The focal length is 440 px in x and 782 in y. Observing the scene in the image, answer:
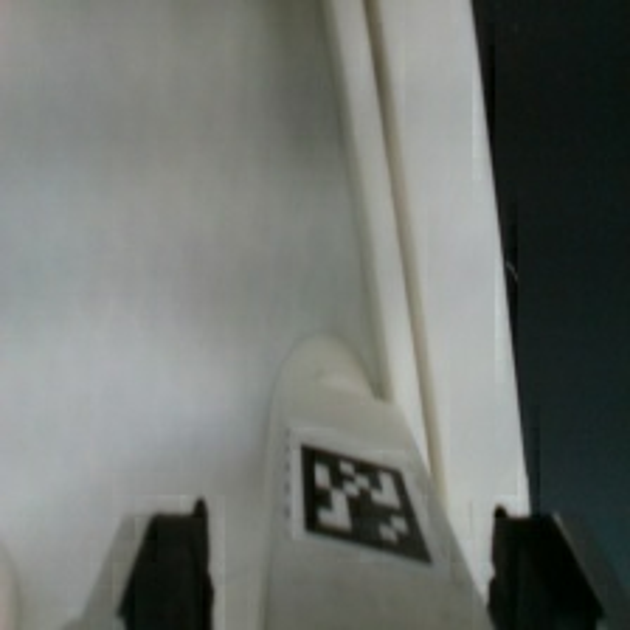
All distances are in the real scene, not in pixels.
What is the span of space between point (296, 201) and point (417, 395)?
0.046 metres

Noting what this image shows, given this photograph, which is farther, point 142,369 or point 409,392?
point 142,369

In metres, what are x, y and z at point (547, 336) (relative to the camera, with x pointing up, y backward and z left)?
(-0.005, -0.137, -0.070)

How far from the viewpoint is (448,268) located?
4.16 inches

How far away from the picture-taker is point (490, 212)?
0.344 feet

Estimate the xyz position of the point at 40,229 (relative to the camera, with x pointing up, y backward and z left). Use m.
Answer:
(0.013, -0.124, 0.078)

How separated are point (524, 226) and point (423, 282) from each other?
4.7 cm

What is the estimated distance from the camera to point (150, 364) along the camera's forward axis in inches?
5.10

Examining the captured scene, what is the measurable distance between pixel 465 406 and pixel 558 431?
0.051 meters

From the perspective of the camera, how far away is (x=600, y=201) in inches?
5.25

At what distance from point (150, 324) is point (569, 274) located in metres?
0.125

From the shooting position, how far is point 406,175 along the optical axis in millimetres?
103

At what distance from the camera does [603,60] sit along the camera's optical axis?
129 mm

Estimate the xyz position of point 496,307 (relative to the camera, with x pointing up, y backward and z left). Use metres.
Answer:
(0.000, -0.107, -0.043)

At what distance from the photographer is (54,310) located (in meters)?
0.127

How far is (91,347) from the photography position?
0.128 m

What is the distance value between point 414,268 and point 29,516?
0.392ft

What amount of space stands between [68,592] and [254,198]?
0.088 meters

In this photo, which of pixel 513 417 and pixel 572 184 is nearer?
pixel 513 417

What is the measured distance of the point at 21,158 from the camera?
0.122 m
